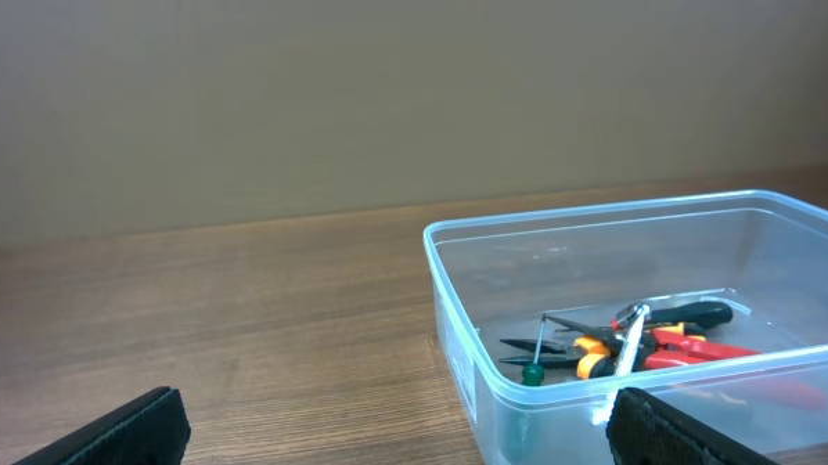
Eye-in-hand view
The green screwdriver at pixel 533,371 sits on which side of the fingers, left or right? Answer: right
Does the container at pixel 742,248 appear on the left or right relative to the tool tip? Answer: right
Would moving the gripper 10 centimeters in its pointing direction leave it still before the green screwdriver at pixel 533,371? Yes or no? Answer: yes
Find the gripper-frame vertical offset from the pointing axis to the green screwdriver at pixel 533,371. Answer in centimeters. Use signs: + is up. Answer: -14.2
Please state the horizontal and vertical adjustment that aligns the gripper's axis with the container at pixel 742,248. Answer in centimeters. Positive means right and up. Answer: 30.4, -10.0
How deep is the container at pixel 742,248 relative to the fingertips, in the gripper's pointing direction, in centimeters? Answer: 28.7
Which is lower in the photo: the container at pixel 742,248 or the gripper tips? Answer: the gripper tips
